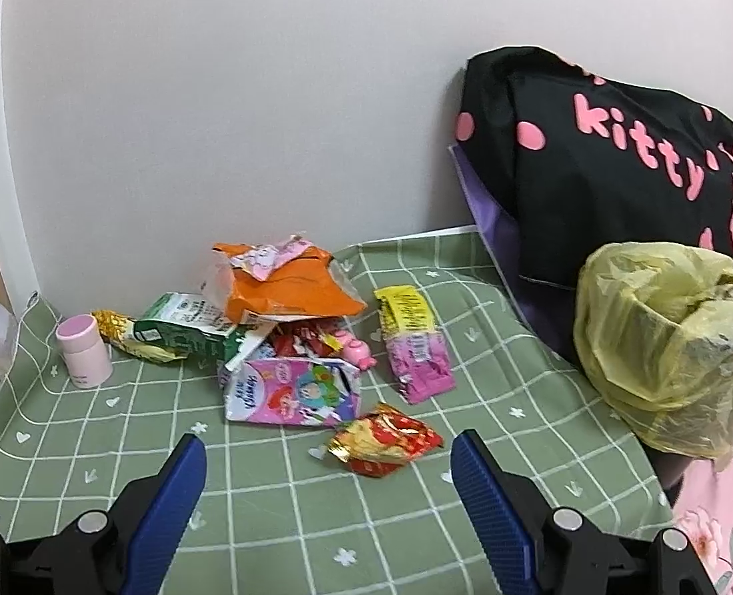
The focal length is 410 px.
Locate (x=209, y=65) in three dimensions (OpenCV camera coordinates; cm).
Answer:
(-16.3, -26.2, 37.7)

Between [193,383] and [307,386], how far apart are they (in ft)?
0.413

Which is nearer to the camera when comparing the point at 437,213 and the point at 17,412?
the point at 17,412

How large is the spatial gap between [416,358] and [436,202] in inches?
9.24

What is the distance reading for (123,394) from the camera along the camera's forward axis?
0.353 meters

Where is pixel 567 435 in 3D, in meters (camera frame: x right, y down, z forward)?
(0.187, 0.120, 0.328)

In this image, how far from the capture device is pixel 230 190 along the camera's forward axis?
0.448 meters

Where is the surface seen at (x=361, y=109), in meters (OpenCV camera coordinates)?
(-0.001, -0.224, 0.453)

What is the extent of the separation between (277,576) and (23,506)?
22.5 centimetres

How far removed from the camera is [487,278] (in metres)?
0.508

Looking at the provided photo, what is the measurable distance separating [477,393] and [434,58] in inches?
15.64

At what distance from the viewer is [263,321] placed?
33.8 cm

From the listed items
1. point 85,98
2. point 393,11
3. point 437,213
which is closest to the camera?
point 85,98

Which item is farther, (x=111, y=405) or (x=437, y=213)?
(x=437, y=213)

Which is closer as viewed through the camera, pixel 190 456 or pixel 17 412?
pixel 190 456

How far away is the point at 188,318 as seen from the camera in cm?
37.6

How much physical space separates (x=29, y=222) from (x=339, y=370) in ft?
1.363

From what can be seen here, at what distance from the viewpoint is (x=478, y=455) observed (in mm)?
96

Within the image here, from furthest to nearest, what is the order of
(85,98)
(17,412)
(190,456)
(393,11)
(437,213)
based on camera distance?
(437,213), (393,11), (85,98), (17,412), (190,456)

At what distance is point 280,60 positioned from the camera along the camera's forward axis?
0.400 metres

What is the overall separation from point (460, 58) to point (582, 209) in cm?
24.0

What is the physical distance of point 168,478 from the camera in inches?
3.10

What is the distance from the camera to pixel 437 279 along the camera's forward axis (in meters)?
0.470
